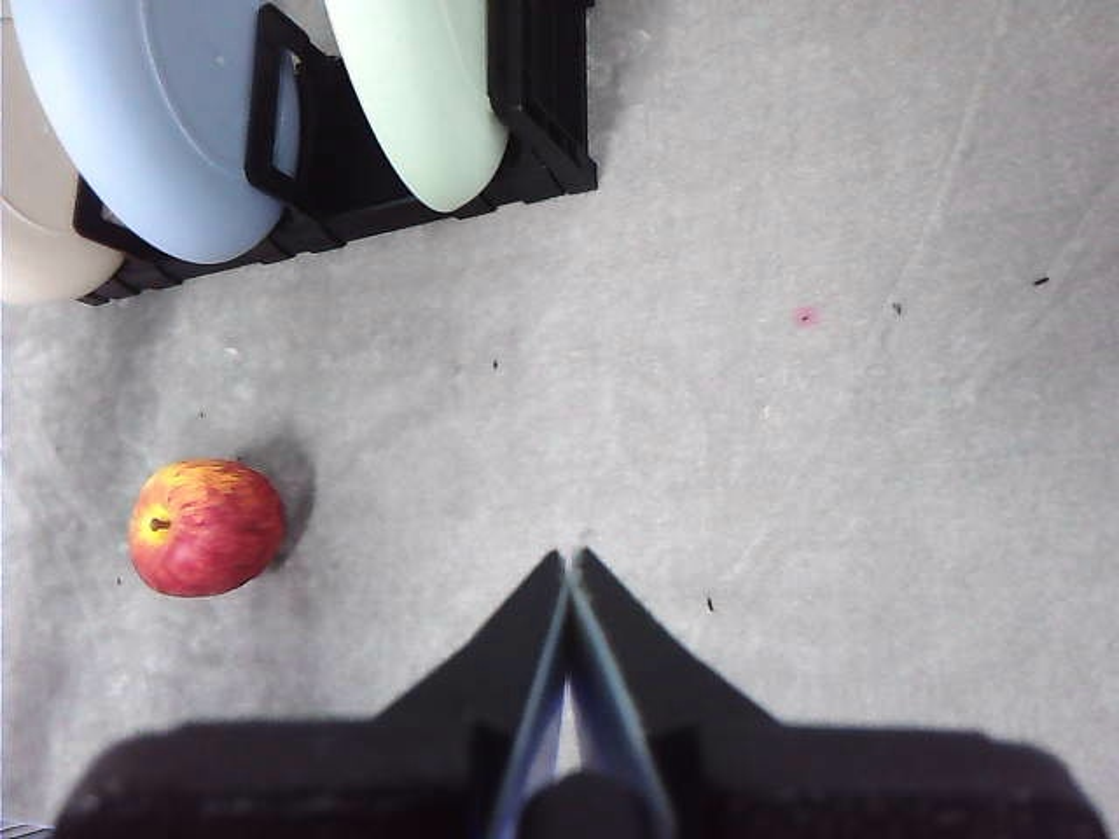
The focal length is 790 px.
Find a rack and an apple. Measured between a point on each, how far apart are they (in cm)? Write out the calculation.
Rack: pixel (541, 107), depth ≈ 35.3 cm
Apple: pixel (208, 526), depth ≈ 40.6 cm
Difference across the image ≈ 26.0 cm
Depth difference = 40.6 − 35.3 = 5.3 cm
Distance = √(difference across the image² + depth difference²) = √(26.0² + 5.3²) = 26.5 cm
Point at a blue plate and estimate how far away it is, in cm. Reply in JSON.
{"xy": [149, 124], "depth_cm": 34.8}
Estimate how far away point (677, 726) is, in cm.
7.6
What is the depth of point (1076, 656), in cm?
28.5
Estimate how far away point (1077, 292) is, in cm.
30.3
